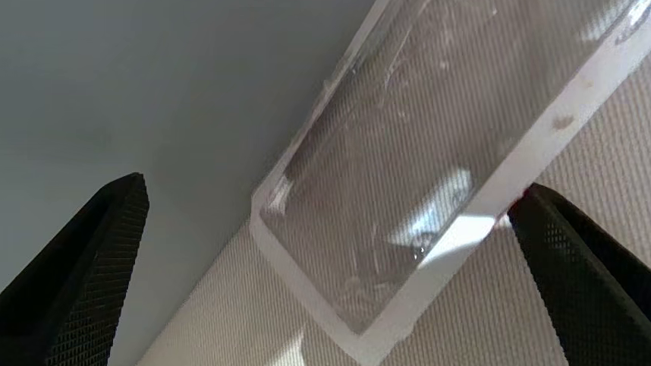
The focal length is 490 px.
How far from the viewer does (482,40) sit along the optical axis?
0.580ft

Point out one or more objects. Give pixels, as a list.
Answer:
- silvery packet (410, 154)

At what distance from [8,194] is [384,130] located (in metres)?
0.131

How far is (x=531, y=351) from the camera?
0.538 ft

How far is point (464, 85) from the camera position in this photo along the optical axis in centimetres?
17.9

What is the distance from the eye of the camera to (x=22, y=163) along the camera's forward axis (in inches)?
5.39

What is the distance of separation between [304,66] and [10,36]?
0.338 ft

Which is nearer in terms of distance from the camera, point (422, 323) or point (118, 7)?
point (118, 7)

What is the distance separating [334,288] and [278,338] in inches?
1.66

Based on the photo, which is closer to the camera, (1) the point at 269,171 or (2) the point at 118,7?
(2) the point at 118,7

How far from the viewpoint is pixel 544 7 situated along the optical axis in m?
0.165

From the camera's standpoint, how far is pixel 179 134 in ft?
0.560

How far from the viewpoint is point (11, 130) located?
0.130 metres

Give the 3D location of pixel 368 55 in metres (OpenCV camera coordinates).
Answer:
(0.017, -0.050, 0.199)

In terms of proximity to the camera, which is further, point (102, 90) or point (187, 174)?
point (187, 174)

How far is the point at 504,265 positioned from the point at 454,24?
0.086 m

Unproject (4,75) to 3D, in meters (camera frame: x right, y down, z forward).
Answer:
(-0.080, -0.027, 0.120)

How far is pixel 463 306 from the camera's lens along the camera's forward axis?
6.93 inches
